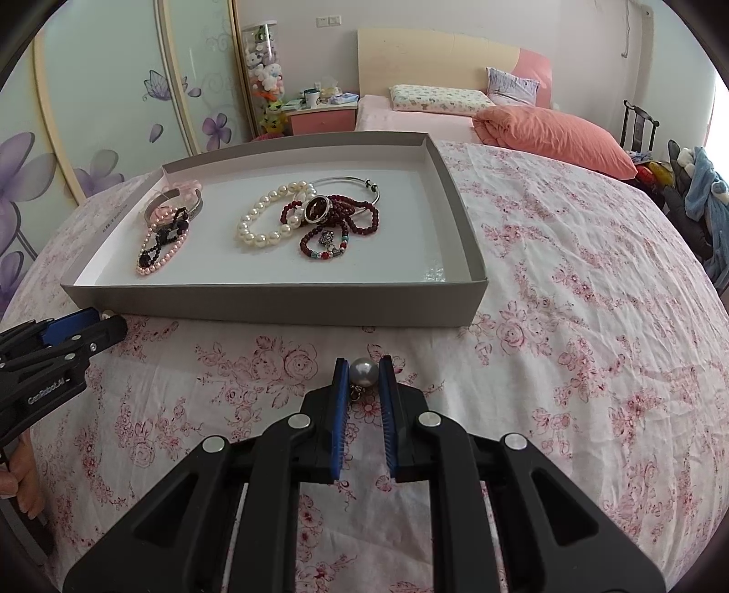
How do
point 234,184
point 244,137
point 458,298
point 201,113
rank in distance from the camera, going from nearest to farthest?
point 458,298, point 234,184, point 201,113, point 244,137

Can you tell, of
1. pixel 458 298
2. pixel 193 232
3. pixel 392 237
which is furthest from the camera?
pixel 193 232

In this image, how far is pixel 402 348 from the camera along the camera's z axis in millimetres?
136

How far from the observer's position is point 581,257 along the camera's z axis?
174 mm

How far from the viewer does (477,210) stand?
8.29 inches

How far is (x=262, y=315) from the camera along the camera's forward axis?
0.452 ft

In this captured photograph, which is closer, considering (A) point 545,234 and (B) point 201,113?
(A) point 545,234

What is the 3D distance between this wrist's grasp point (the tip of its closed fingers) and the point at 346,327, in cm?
2.7

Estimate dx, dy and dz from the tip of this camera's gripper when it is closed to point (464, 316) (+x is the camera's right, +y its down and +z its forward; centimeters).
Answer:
(4.8, -2.7, 0.2)

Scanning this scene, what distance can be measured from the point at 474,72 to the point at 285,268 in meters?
2.170

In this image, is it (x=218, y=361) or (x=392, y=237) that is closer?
(x=218, y=361)

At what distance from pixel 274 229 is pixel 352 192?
7.3cm

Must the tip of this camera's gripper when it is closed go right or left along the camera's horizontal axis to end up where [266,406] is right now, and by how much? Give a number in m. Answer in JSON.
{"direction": "left", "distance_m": 0.046}

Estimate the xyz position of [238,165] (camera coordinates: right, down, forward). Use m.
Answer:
(-0.140, -0.145, 0.267)

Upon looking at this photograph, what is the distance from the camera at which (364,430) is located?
0.111 metres

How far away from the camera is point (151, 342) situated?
0.462ft

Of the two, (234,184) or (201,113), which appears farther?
(201,113)

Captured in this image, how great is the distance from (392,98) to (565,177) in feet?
5.108

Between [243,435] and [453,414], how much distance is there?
9.5 cm

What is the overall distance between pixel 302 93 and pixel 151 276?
2.133 metres

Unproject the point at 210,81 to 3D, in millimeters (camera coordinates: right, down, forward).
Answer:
(-953, -1328, 1164)

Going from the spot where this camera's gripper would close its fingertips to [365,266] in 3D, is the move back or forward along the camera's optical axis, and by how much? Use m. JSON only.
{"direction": "forward", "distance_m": 0.041}

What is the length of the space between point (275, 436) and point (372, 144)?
27.0cm

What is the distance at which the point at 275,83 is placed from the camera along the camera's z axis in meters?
1.476

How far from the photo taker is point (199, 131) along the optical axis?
1.217 metres

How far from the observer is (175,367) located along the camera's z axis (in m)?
0.130

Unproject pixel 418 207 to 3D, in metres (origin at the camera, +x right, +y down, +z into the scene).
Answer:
(0.042, -0.068, 0.208)
